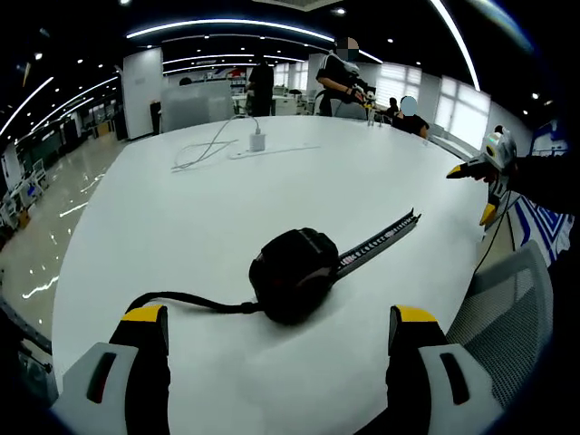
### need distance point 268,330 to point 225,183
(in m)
0.311

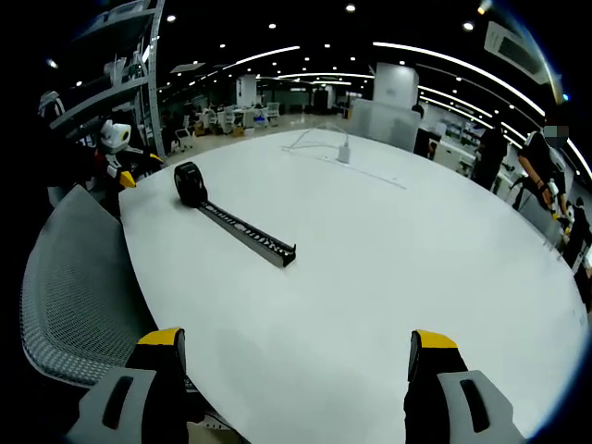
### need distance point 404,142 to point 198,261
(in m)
1.154

